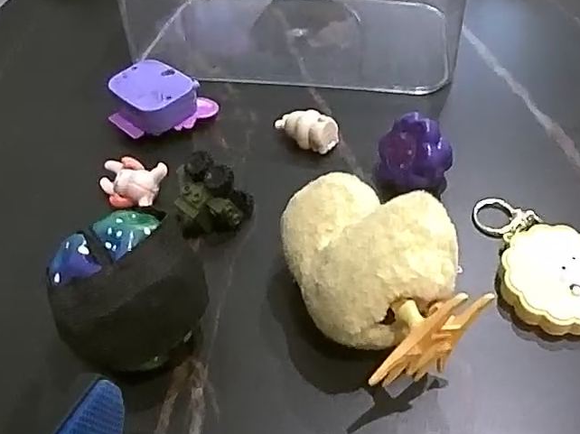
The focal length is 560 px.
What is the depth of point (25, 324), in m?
0.221
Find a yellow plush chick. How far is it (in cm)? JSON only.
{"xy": [363, 259], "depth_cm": 18.7}
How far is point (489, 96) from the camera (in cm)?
34.5
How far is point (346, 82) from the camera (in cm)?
34.4
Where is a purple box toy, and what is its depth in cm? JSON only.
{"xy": [155, 96], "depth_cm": 29.6}
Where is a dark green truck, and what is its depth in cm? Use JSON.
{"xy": [214, 200], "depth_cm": 24.9}
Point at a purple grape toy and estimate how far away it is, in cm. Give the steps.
Position in the image: (415, 155)
Endpoints: (378, 153), (453, 153)
Size in pixels = 453 - 378 = 75 px
Physical size ~ 3.8 cm
Depth = focal length * physical size / size in pixels = 560 * 3.8 / 75 = 28.4 cm
